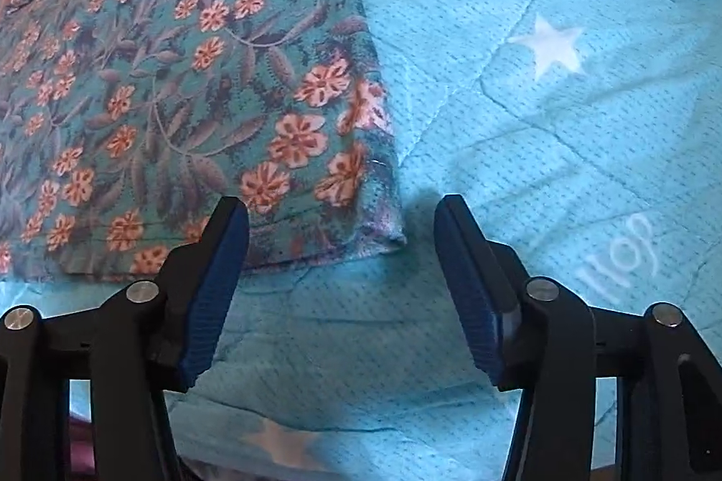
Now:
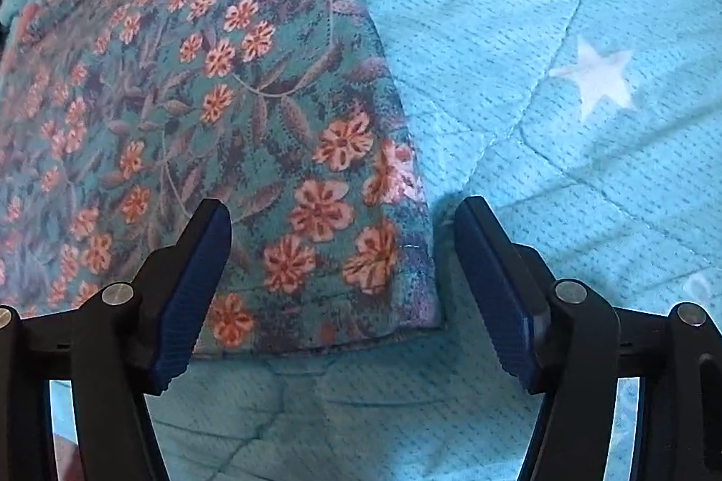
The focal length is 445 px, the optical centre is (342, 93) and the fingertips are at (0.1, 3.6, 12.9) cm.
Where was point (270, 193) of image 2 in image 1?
[252, 125]
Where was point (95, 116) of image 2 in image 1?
[85, 66]
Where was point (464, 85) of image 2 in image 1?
[433, 45]
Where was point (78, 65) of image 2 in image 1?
[71, 22]
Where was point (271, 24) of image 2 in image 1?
out of view
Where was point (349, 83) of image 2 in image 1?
[332, 36]
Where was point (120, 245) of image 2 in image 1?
[102, 177]
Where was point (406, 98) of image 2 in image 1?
[381, 51]
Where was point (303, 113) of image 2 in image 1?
[288, 60]
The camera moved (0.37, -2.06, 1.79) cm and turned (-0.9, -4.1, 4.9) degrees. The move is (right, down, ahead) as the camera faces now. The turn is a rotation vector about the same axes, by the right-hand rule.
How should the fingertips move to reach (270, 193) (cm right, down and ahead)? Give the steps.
Same point in image 1: (252, 125)
Lens distortion: small
Without the rotation = (252, 125) rotated by (0.9, 4.1, -4.9) degrees = (287, 124)
Shift in y = 124 - 193 = -69 px
Pixels from centre = 124 - 93 = 31 px
Depth = (focal length * move down - pixels from centre * move ahead) / shift = (445 * (-2.06) - 31 * 1.79) / (-69) = (-916.7 - 55.49) / (-69) = -972.19 / (-69) = 14.1 cm
Right of the camera = (x - centre x) * depth / focal length = (270 - 342) * 14.1 / 445 = -2.3 cm
Down from the camera = (y - centre y) * depth / focal length = (193 - 93) * 14.1 / 445 = 3.2 cm
Offset = (right, down, depth) - fingertips = (-2.3, 3.2, 14.1) - (0.1, 3.6, 12.9) = (-2.4, -0.4, 1.2) cm
Between the fingers? maybe
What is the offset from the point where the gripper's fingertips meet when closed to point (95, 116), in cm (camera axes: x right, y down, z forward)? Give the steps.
Same point in image 1: (85, 66)
Lens distortion: too large to triangulate
Depth ~ 22.7 cm
Right of the camera ~ -14.2 cm
Down from the camera ~ 1.3 cm
Offset = (right, down, depth) - fingertips = (-14.2, 1.3, 22.7) - (0.1, 3.6, 12.9) = (-14.3, -2.3, 9.8) cm
Between the fingers? no
